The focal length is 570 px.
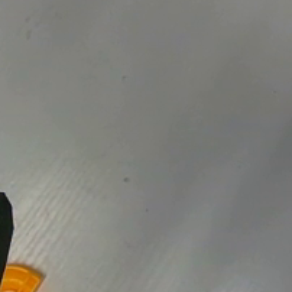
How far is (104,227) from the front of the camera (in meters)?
0.355

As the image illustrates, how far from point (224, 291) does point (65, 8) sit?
20.5 centimetres

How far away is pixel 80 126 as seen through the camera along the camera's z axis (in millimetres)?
358

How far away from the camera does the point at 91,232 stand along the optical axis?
355mm

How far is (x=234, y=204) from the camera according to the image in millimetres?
355

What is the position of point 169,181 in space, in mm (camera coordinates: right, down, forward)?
(15, 22, 356)

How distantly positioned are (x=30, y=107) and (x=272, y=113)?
15.2 cm

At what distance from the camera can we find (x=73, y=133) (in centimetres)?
35.8

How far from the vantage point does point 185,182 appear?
0.356 metres

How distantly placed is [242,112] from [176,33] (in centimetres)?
6.5

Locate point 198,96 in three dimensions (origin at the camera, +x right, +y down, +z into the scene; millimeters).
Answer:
(34, -32, 359)

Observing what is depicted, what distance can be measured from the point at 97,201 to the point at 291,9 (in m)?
0.175

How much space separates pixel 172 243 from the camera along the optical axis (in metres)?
0.354

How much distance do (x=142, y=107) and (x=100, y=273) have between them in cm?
10.6

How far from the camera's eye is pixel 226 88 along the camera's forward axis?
0.359 metres

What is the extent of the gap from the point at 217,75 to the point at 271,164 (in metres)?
0.066

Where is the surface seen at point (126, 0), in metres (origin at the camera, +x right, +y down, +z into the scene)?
(-0.012, -0.093, 0.362)

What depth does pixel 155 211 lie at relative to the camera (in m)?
0.355
